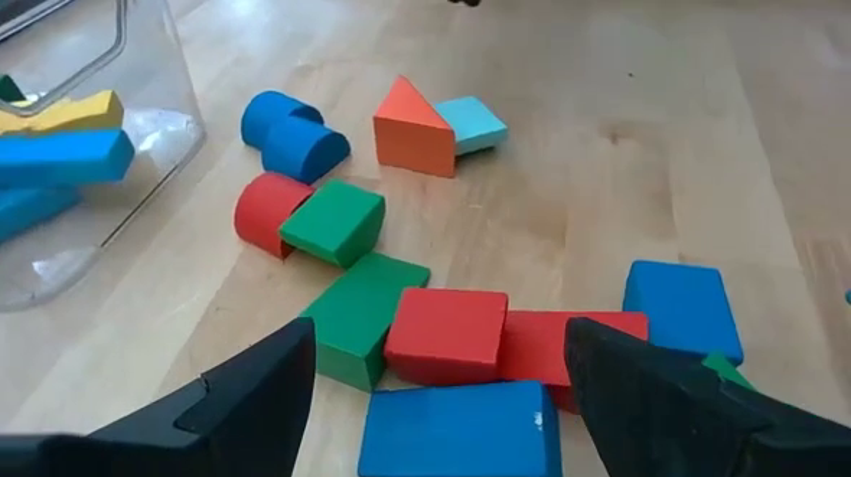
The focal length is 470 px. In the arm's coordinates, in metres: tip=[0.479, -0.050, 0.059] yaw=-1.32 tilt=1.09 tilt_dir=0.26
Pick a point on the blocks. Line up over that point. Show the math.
Blocks: at (449, 332)
Going straight down, the gripper lands at: (428, 427)
Gap right in the picture ≈ 0.008 m
Gap up in the picture ≈ 0.027 m
Picture right, in the arm's axes = (cos(yaw), sin(yaw)) = (cos(-1.32), sin(-1.32)) = (0.248, -0.969)
Picture up, in the arm's axes = (-sin(yaw), cos(yaw)) = (0.969, 0.248)
Move = gap right × picture right + gap up × picture up = 0.008 × (0.248, -0.969) + 0.027 × (0.969, 0.248) = (0.028, -0.001) m
Goal = tip + move = (0.479, -0.050) + (0.028, -0.001) = (0.507, -0.051) m
Distance to move = √(0.028² + (-0.001)²) = 0.028 m
Lined up already (within 0.02 m)? 0.028 ≥ 0.02, so no
